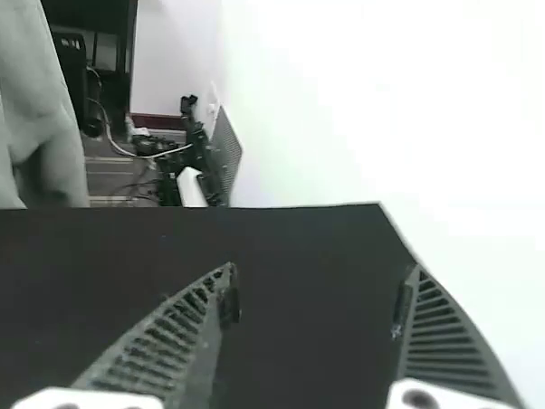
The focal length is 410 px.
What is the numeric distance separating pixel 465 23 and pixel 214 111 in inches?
41.20

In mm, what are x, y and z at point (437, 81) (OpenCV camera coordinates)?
(211, -157, 529)

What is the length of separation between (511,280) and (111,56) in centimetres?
165.5

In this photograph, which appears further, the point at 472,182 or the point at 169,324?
the point at 472,182

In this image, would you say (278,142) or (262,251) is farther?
(278,142)

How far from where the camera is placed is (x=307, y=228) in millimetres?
527

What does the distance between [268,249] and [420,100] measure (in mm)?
292

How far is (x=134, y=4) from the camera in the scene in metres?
1.51

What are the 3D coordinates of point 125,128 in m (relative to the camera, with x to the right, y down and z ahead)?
(-0.609, -0.313, 1.698)

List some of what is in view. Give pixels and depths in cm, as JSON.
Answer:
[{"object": "wall", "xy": [393, 99], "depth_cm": 60.8}]

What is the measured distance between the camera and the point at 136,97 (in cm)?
172.7

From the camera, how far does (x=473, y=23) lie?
0.48 meters

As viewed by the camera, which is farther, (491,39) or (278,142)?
(278,142)

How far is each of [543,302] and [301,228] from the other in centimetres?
27.4

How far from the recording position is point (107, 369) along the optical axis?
0.08 m

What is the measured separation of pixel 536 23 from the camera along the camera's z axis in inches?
15.95

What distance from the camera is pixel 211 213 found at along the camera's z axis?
529 mm

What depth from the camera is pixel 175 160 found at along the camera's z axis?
153.4cm
